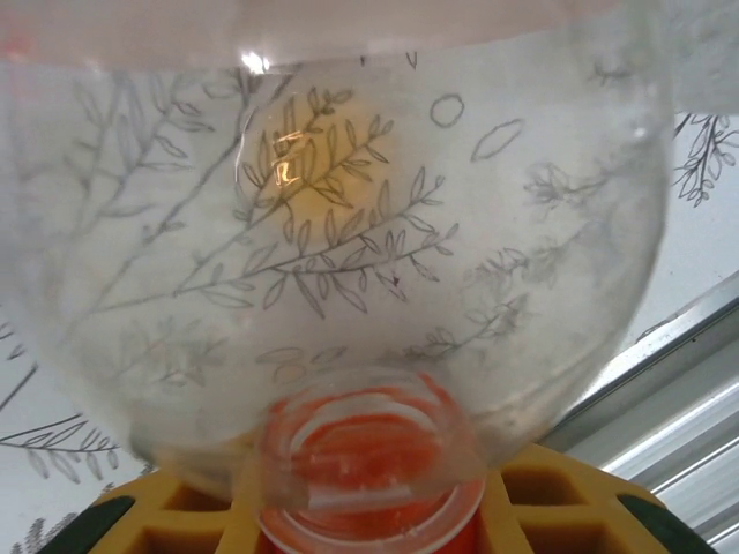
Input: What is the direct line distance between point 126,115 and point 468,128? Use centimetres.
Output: 6.1 cm
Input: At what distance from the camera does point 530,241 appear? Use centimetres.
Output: 9.4 cm
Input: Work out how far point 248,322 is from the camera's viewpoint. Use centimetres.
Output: 9.3 cm
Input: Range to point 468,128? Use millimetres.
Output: 85 mm
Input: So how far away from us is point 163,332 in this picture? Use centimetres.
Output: 9.2 cm
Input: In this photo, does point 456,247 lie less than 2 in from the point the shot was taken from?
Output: no
